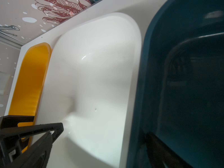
In its own frame, the gripper should go toward the dark teal tub located at column 197, row 87 by 4 inches to the right and 1 inch up.
Along where the gripper points, the separation between its tips and the dark teal tub located at column 197, row 87 is 1 inch.
